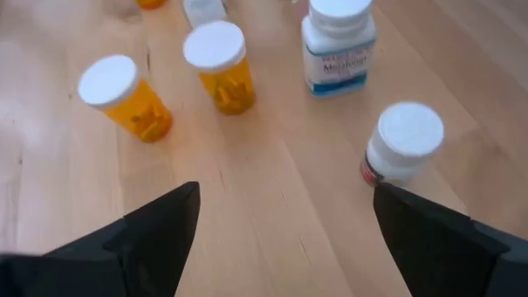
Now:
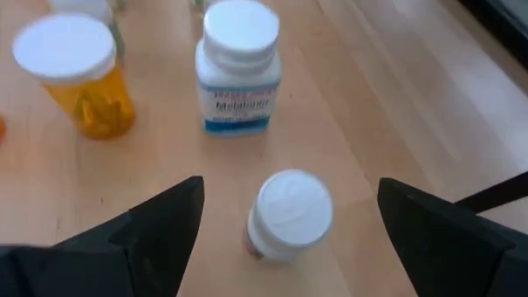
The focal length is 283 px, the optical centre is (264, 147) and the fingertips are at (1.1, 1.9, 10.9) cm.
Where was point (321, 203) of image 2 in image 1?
[433, 121]
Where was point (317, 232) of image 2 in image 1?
[434, 143]
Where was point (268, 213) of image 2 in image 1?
[389, 136]
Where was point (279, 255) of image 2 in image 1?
[399, 172]
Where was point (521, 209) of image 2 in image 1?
out of view
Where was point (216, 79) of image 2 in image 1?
[323, 46]
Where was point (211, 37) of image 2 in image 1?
[317, 10]
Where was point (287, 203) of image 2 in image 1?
[404, 126]
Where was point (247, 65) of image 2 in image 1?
[348, 29]
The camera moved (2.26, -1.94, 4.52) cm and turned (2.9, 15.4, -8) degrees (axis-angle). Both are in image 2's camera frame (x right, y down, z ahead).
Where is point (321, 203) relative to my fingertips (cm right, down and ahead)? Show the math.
Match in image 1: (433, 121)
Lens distortion: small
Corrected for the turn = (433, 121) rotated by (-2.9, -15.4, 8) degrees = (343, 154)
Shift in y = 154 - 203 = -49 px
Pixels from centre = 154 - 147 = 7 px
Depth = (focal length · move down - pixels from centre · move ahead) / shift = (283 · (-1.94) - 7 · 4.52) / (-49) = (-549.02 - 31.64) / (-49) = -580.66 / (-49) = 11.9 cm
Right of the camera = (x - centre x) · depth / focal length = (321 - 264) · 11.9 / 283 = 2.4 cm
Down from the camera = (y - centre y) · depth / focal length = (203 - 147) · 11.9 / 283 = 2.4 cm
From the fingertips = (right, down, depth) - fingertips = (2.4, 2.4, 11.9) - (1.1, 1.9, 10.9) = (1.3, 0.5, 1.0) cm
Between the fingers? maybe
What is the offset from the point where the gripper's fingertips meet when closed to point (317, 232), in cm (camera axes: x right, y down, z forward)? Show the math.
Match in image 1: (434, 143)
Lens distortion: small
Corrected for the turn = (434, 143) rotated by (-2.9, -15.4, 8) degrees = (342, 173)
Shift in y = 173 - 232 = -59 px
Pixels from centre = 173 - 147 = 26 px
Depth = (focal length · move down - pixels from centre · move ahead) / shift = (283 · (-1.94) - 26 · 4.52) / (-59) = (-549.02 - 117.52) / (-59) = -666.54 / (-59) = 11.3 cm
Right of the camera = (x - centre x) · depth / focal length = (317 - 264) · 11.3 / 283 = 2.1 cm
Down from the camera = (y - centre y) · depth / focal length = (232 - 147) · 11.3 / 283 = 3.4 cm
From the fingertips = (right, down, depth) - fingertips = (2.1, 3.4, 11.3) - (1.1, 1.9, 10.9) = (1.0, 1.5, 0.4) cm
Between the fingers? maybe
